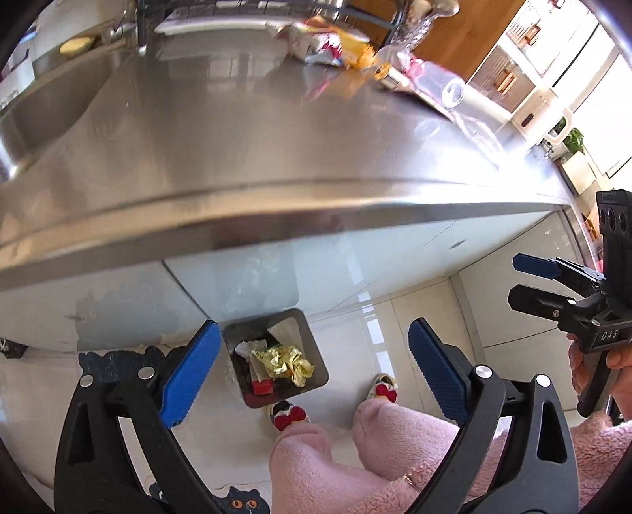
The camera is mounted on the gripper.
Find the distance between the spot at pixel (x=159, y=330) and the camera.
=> 46.8 centimetres
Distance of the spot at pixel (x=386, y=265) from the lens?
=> 44.3 centimetres
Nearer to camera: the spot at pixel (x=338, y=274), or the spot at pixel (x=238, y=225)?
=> the spot at pixel (x=238, y=225)
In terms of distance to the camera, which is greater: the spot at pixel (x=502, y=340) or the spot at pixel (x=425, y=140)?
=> the spot at pixel (x=502, y=340)
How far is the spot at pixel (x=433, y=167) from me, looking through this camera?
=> 19.9 centimetres
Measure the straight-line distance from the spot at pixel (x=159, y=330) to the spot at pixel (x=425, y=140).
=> 62.2 centimetres
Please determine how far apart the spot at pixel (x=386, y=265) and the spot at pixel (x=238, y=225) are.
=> 35.9 centimetres
